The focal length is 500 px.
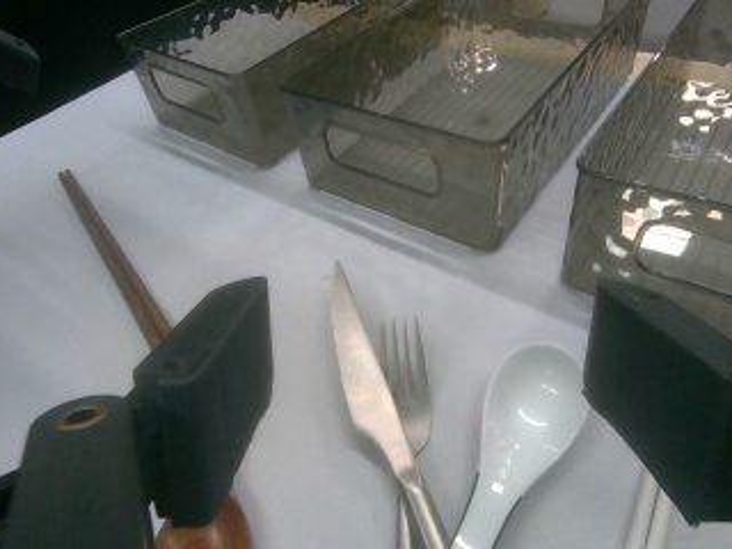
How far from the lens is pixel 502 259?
0.288m

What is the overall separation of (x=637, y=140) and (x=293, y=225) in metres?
0.231

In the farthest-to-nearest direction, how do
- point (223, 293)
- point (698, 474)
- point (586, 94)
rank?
point (586, 94)
point (223, 293)
point (698, 474)

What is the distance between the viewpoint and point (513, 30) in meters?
0.450

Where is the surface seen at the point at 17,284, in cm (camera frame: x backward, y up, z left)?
(-33.5, -0.7, 23.1)

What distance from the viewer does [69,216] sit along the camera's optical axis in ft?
1.247

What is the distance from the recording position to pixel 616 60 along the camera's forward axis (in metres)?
0.353

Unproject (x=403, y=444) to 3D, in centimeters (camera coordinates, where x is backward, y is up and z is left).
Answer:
(-21.0, -7.2, -1.6)

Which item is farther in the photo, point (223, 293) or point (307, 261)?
point (307, 261)

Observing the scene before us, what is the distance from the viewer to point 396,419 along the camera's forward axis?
0.217m

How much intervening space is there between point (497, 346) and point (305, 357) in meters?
0.099

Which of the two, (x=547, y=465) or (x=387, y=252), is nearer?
(x=547, y=465)

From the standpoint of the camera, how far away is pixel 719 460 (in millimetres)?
65

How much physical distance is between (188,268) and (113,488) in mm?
285

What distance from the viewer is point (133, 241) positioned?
35.0 centimetres

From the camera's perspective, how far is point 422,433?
221mm

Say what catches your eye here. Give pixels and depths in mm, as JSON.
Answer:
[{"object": "white ceramic spoon", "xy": [522, 417], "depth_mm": 209}, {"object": "fork", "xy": [408, 371], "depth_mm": 246}, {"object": "steel knife", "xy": [362, 387], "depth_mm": 228}]

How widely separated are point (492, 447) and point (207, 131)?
32.8 cm
